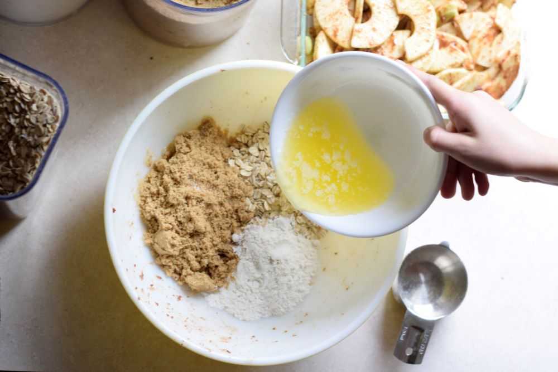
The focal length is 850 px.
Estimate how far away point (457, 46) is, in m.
0.787
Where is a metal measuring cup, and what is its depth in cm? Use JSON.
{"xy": [427, 295], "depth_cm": 79.8}
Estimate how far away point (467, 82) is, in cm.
77.8
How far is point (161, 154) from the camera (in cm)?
76.8
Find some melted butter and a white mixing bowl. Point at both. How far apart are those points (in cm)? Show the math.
Melted butter: pixel (331, 163), depth ≈ 69.9 cm
White mixing bowl: pixel (193, 315), depth ≈ 75.0 cm
Difference across the image ≈ 17.9 cm
Depth difference = 75.0 − 69.9 = 5.1 cm
Total distance = √(difference across the image² + depth difference²) = √(17.9² + 5.1²) = 18.6 cm
